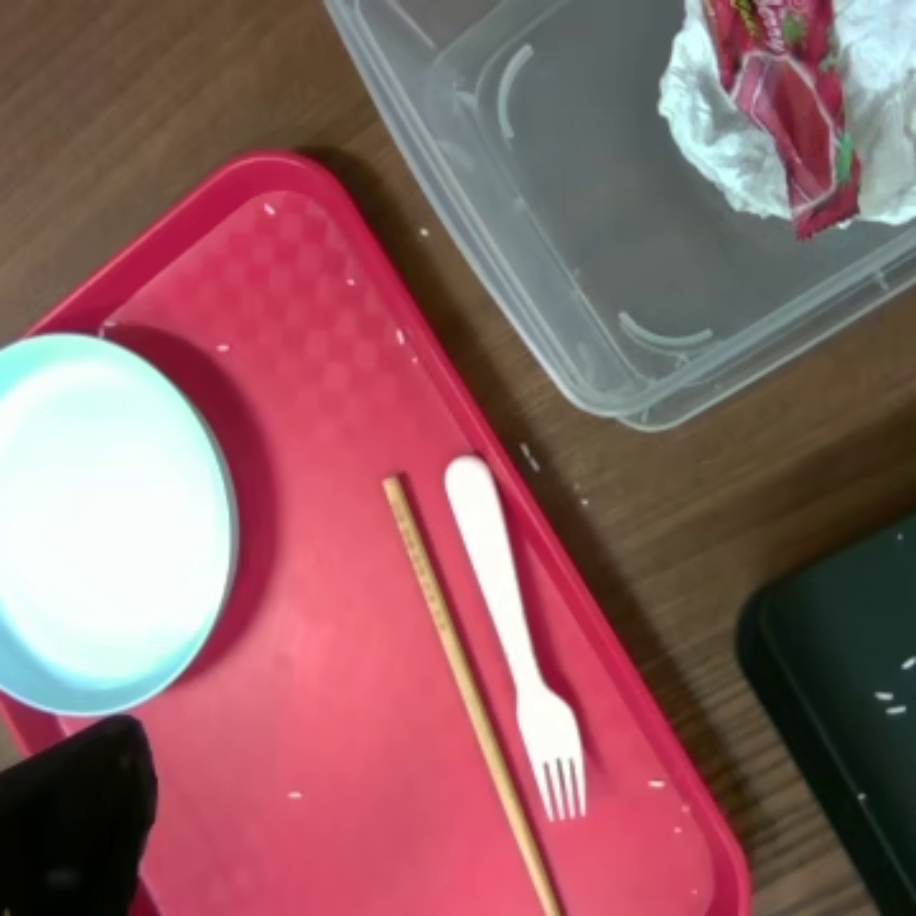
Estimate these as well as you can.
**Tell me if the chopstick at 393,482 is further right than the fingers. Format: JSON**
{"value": false}

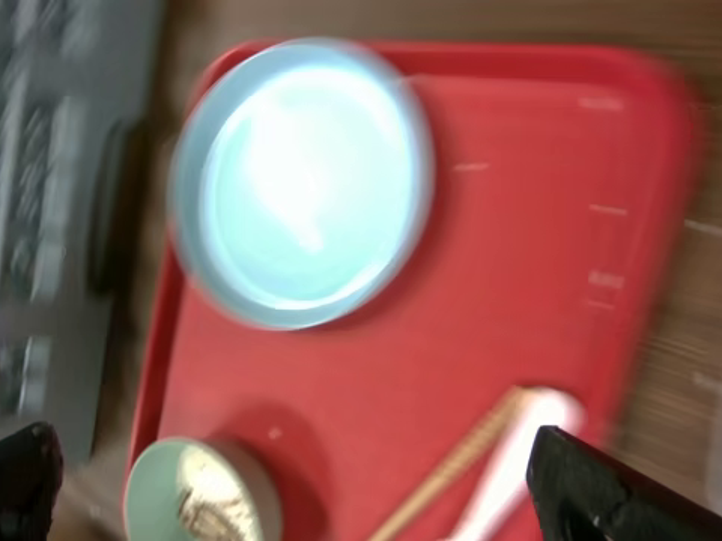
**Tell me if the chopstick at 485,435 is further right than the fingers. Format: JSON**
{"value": true}

